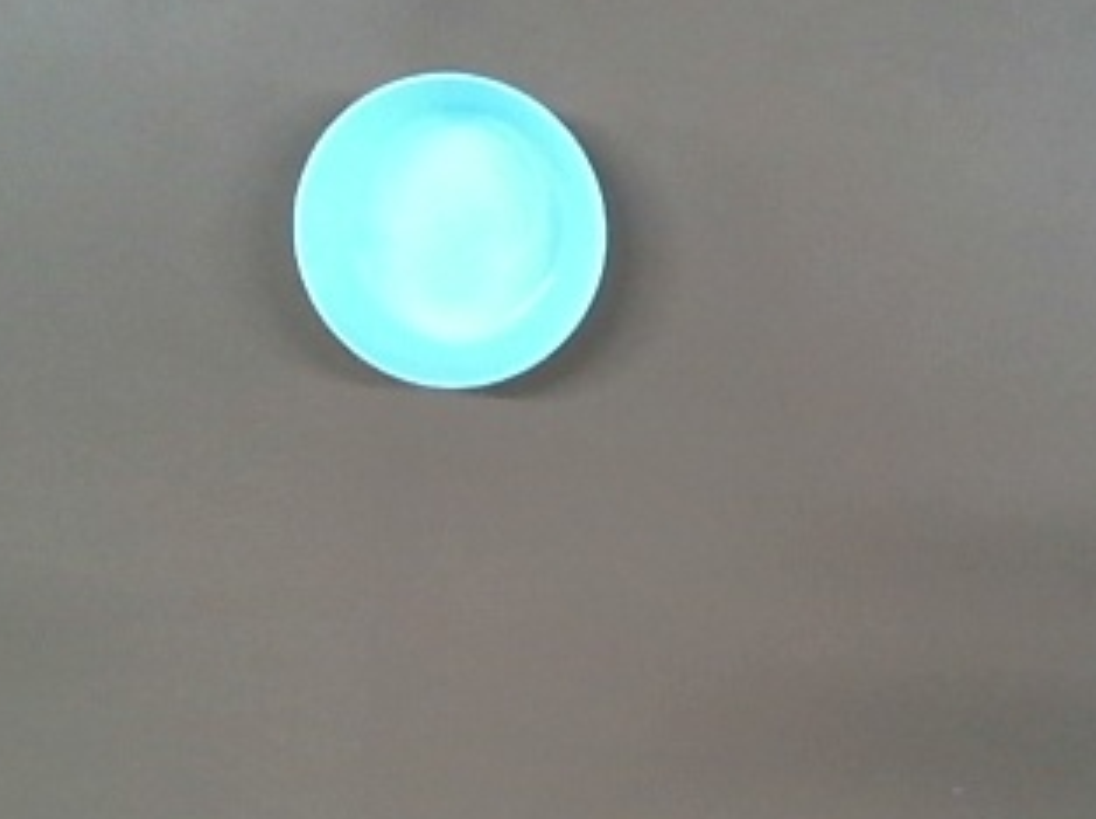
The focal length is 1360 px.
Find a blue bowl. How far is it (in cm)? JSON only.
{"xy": [449, 229], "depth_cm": 55.9}
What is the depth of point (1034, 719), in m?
0.624
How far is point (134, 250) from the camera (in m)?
0.562
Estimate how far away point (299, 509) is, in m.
0.590
